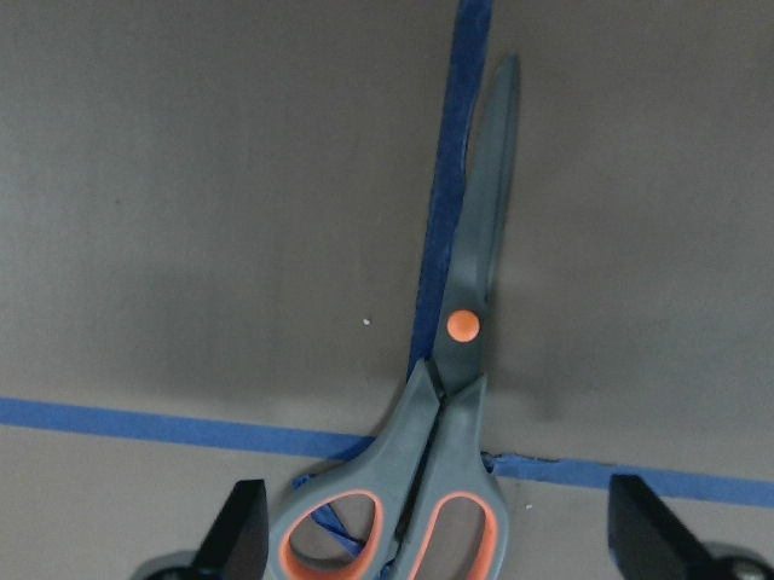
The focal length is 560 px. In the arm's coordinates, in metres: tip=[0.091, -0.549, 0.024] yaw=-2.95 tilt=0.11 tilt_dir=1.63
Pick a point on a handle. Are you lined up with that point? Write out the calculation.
Handle: at (455, 474)
Where the gripper would land: (428, 444)
Error right in the image ≈ 0.009 m
Error up in the image ≈ -0.011 m
Image right, in the arm's axes = (cos(yaw), sin(yaw)) = (cos(-2.95), sin(-2.95)) = (-0.982, -0.190)
Image up, in the arm's axes = (-sin(yaw), cos(yaw)) = (0.190, -0.982)
Move = error right · image right + error up · image up = 0.009 · (-0.982, -0.190) + (-0.011) · (0.190, -0.982) = (-0.011, 0.009) m
Target = tip + move = (0.091, -0.549) + (-0.011, 0.009) = (0.080, -0.540) m
Length of the move = √((-0.011)² + 0.009²) = 0.014 m
Lined up (within 0.02 m)? 0.014 < 0.02, so yes
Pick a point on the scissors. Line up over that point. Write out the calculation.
Scissors: at (423, 464)
Where the gripper would land: (428, 444)
Error right in the image ≈ -0.002 m
Error up in the image ≈ -0.009 m
Image right, in the arm's axes = (cos(yaw), sin(yaw)) = (cos(-2.95), sin(-2.95)) = (-0.982, -0.190)
Image up, in the arm's axes = (-sin(yaw), cos(yaw)) = (0.190, -0.982)
Move = error right · image right + error up · image up = -0.002 · (-0.982, -0.190) + (-0.009) · (0.190, -0.982) = (0.000, 0.009) m
Target = tip + move = (0.091, -0.549) + (0.000, 0.009) = (0.091, -0.540) m
Length of the move = √(0.000² + 0.009²) = 0.009 m
Already lined up (within 0.02 m)? 0.009 < 0.02, so yes
